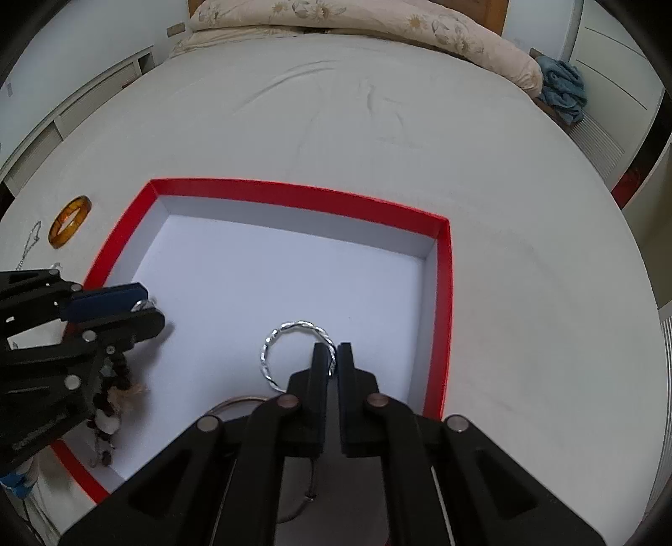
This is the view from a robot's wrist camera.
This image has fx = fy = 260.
1. Tell me how far into the scene point 276,131 sits, measured from the camera. [m]
0.234 meters
2. the depth at point 340,227 (m)?
0.148 meters
3. In the actual world, point 142,244 is how far from point 335,377 (m)?
0.162 meters
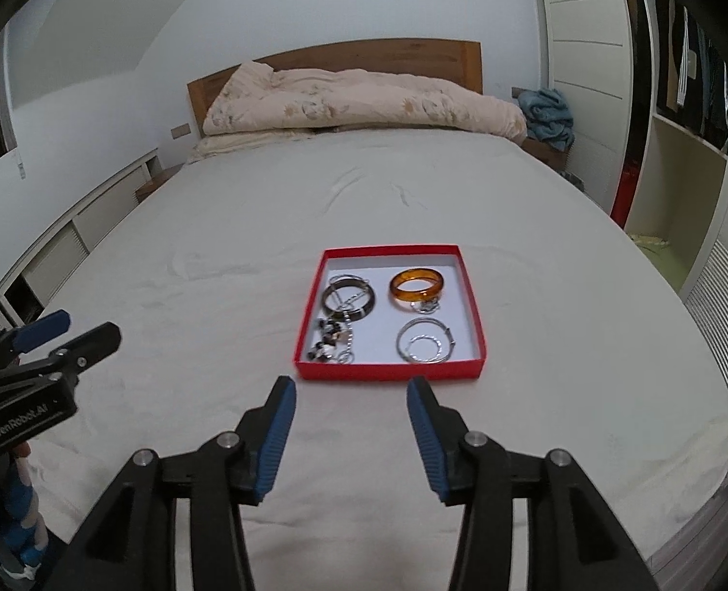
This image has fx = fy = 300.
4. Tell me how far into the scene point 437,247 sits, measured from the camera. [m]
0.421 meters
5. the depth at point 514,397 (m)?
0.278 meters
6. In the actual world, point 563,454 is how far from point 437,247 (m)?
0.377 meters
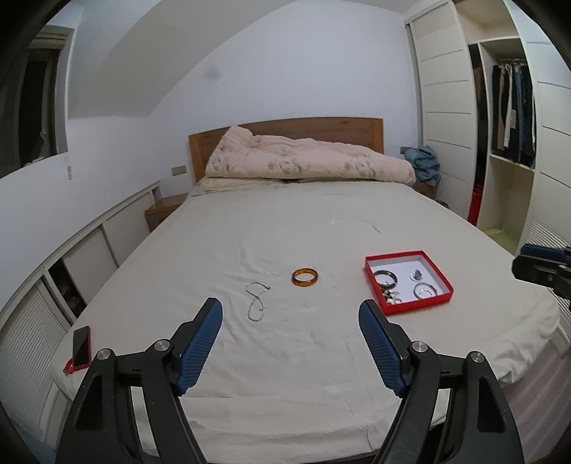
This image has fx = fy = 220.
7. Tell me how far into the scene point 446,169 sits, measured from the camera. [m]
1.544 meters
8. the depth at point 191,147 (m)?
1.775 meters
9. In the actual world, point 446,169 is how far from point 459,347 (m)?
1.833 meters
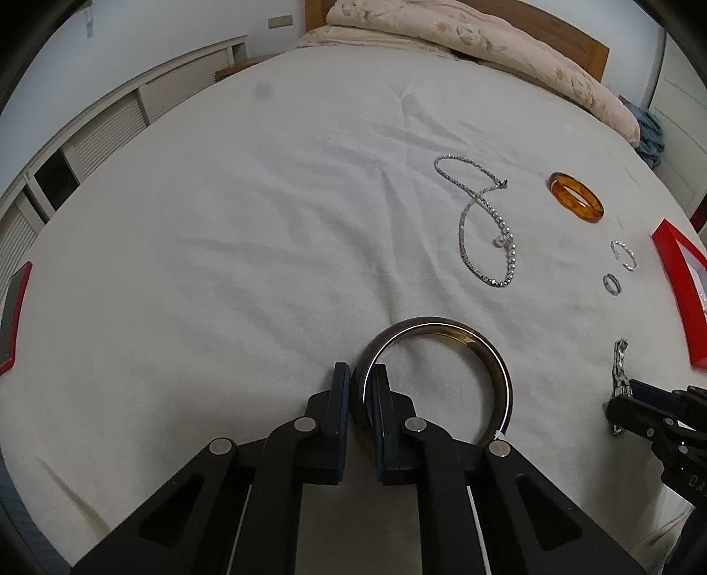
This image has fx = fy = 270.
10. Tell me how far into the scene point 484,207 sits, measured from the camera. [m]
0.187 meters
11. the depth at point 416,157 (m)?
0.220 meters
12. In the actual world, point 416,157 is how far from point 151,276 (m)?
0.238 meters
